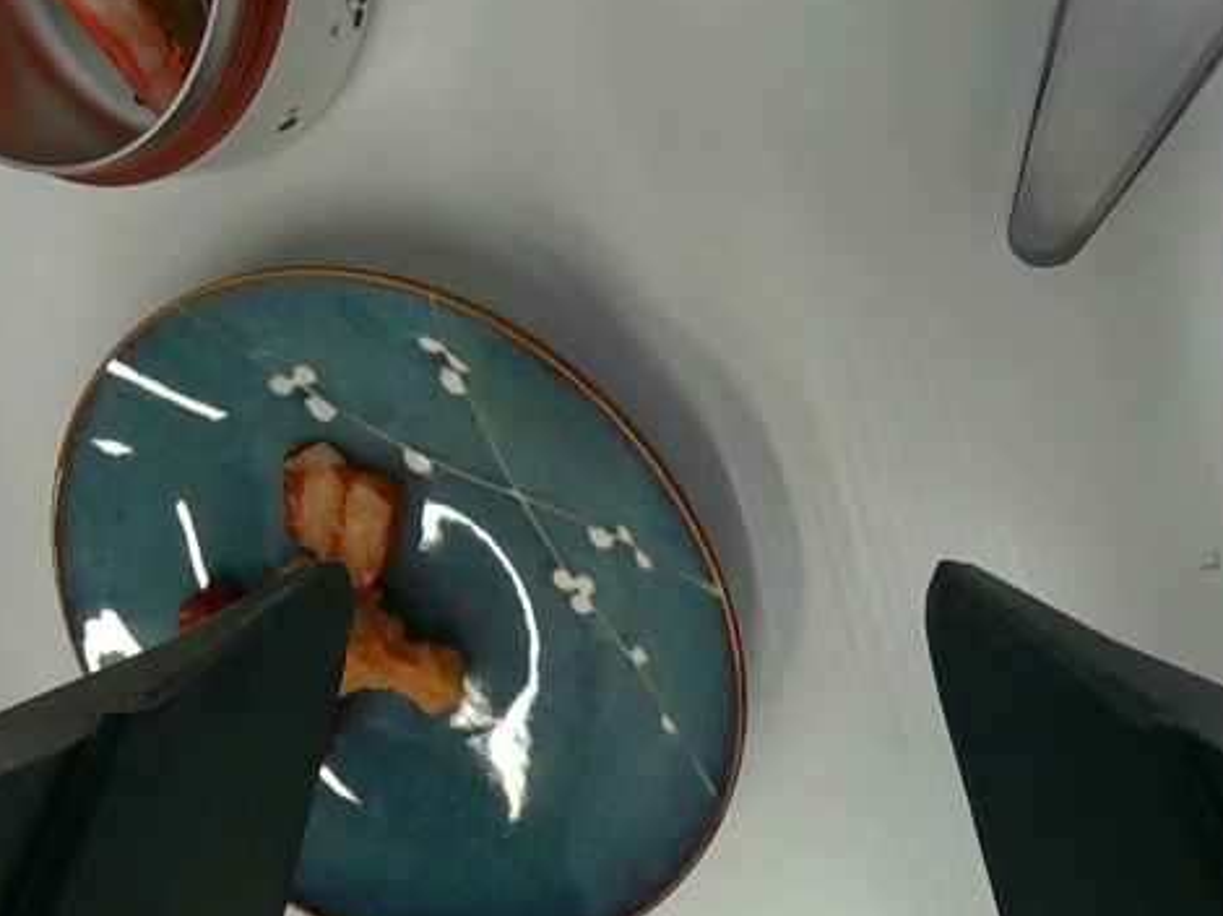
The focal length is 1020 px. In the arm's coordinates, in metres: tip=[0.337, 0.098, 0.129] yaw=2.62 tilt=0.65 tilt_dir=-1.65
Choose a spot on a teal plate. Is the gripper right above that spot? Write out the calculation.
Teal plate: pixel (513, 826)
Spot straight below the gripper: (785, 400)
Error right in the image ≈ -0.075 m
Error up in the image ≈ -0.136 m
Image right, in the arm's axes = (cos(yaw), sin(yaw)) = (cos(2.62), sin(2.62)) = (-0.867, 0.498)
Image up, in the arm's axes = (-sin(yaw), cos(yaw)) = (-0.498, -0.867)
Move = error right · image right + error up · image up = -0.075 · (-0.867, 0.498) + (-0.136) · (-0.498, -0.867) = (0.133, 0.081) m
Goal = tip + move = (0.337, 0.098) + (0.133, 0.081) = (0.470, 0.179) m
Length of the move = √(0.133² + 0.081²) = 0.156 m
Lined up (within 0.02 m)? 0.156 ≥ 0.02, so no
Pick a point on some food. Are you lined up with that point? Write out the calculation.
Food: pixel (339, 506)
Spot straight below the gripper: (785, 400)
Error right in the image ≈ -0.120 m
Error up in the image ≈ -0.034 m
Image right, in the arm's axes = (cos(yaw), sin(yaw)) = (cos(2.62), sin(2.62)) = (-0.867, 0.498)
Image up, in the arm's axes = (-sin(yaw), cos(yaw)) = (-0.498, -0.867)
Move = error right · image right + error up · image up = -0.120 · (-0.867, 0.498) + (-0.034) · (-0.498, -0.867) = (0.121, -0.030) m
Goal = tip + move = (0.337, 0.098) + (0.121, -0.030) = (0.458, 0.068) m
Length of the move = √(0.121² + (-0.030)²) = 0.125 m
Lined up (within 0.02 m)? 0.125 ≥ 0.02, so no
